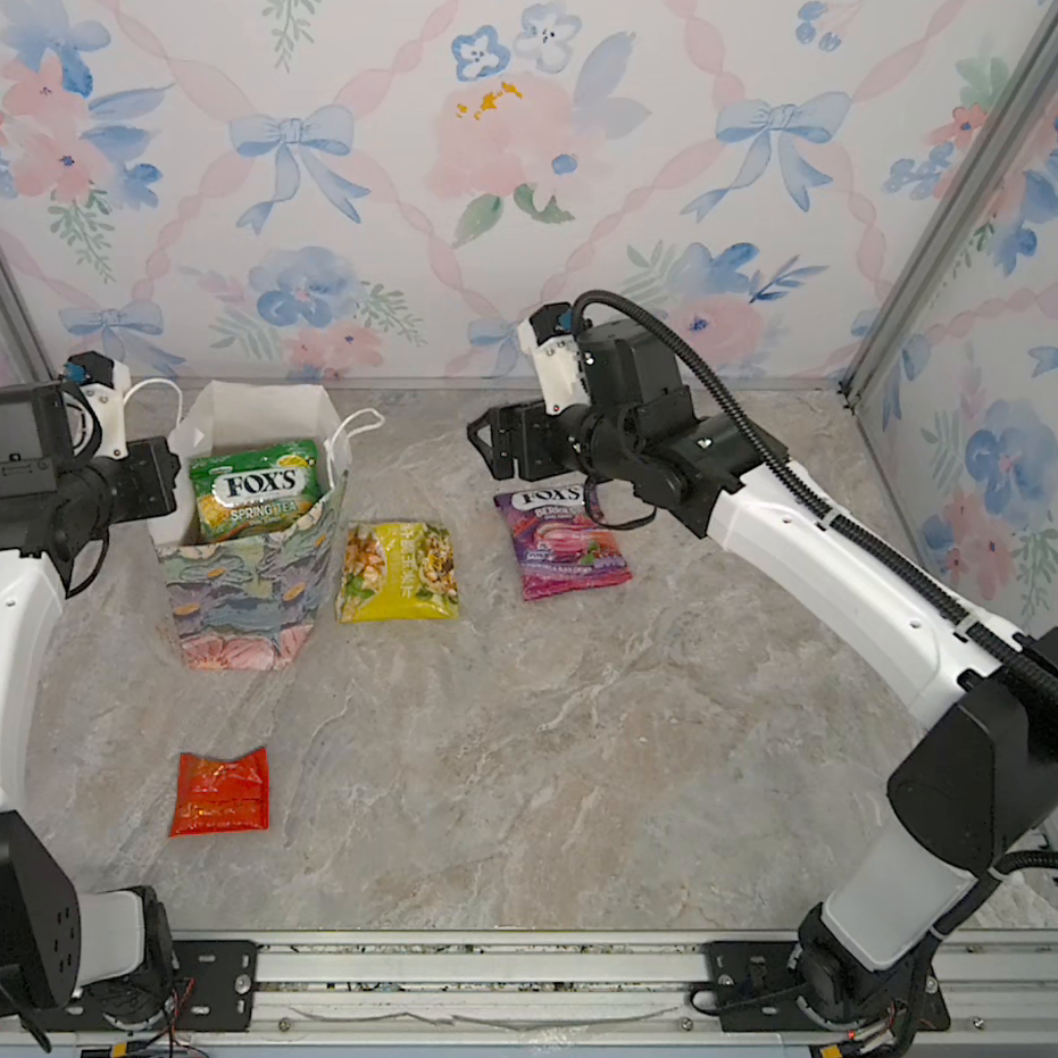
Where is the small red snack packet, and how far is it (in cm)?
(211, 796), 84.7 cm
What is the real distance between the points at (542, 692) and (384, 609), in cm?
19.9
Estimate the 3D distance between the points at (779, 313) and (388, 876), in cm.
89.2
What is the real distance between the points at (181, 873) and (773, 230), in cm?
101.3
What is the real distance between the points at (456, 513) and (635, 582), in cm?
23.8
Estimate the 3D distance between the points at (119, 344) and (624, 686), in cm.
82.5
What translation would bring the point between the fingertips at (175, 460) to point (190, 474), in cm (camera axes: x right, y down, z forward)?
1.0, 1.3, 1.8
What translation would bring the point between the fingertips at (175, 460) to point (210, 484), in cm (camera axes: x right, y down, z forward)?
2.9, 2.3, 2.4
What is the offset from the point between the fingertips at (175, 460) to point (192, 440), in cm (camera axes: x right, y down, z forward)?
0.4, -2.2, 5.1
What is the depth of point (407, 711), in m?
0.922
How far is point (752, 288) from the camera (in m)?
1.151
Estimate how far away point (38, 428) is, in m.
0.609
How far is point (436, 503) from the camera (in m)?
1.102
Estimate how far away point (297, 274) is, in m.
1.130
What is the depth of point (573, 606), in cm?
100.6
